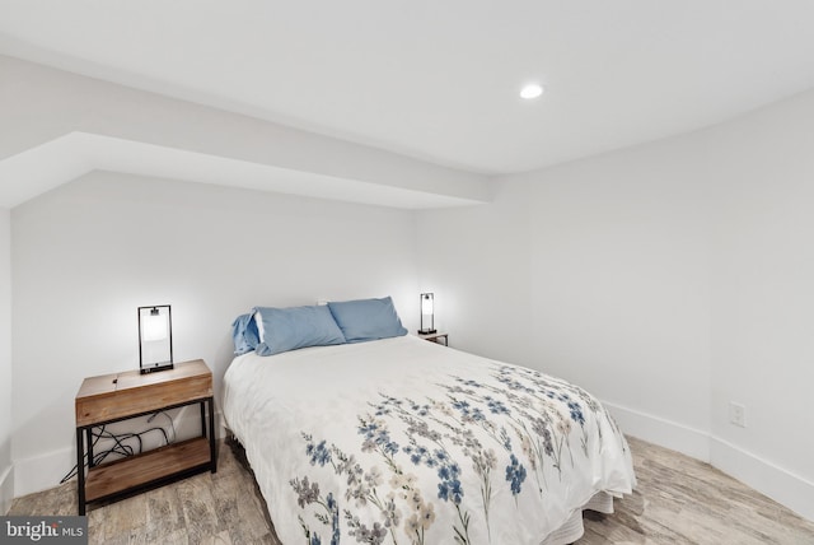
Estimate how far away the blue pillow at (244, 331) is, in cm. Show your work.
Opposite edges: (241, 314), (246, 353)
Real size ≈ 30.9 cm
Size in pixels = √((246 - 241)² + (353 - 314)²) = 39 px
Focal length ≈ 350 px
Distance from the camera = focal length · real size / size in pixels = 350 · 30.9 / 39 = 277.3 cm
